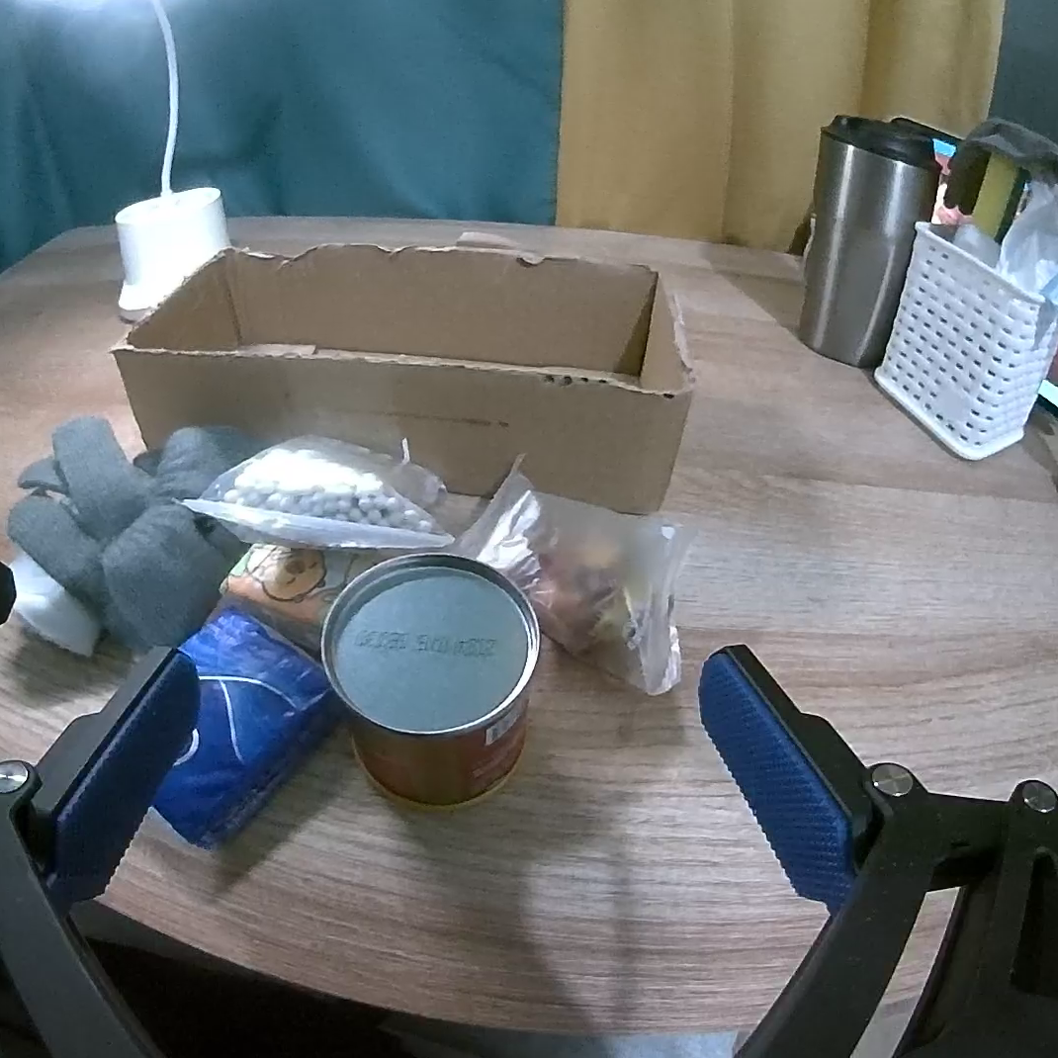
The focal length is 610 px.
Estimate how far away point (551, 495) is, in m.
0.260
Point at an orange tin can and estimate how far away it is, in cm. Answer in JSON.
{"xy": [438, 675], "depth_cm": 13.8}
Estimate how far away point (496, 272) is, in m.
0.316
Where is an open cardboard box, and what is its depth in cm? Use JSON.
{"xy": [418, 379], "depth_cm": 22.9}
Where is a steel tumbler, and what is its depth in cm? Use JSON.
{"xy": [858, 240], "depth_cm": 30.4}
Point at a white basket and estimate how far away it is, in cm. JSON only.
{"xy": [962, 364], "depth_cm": 26.2}
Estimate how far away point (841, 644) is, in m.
0.201
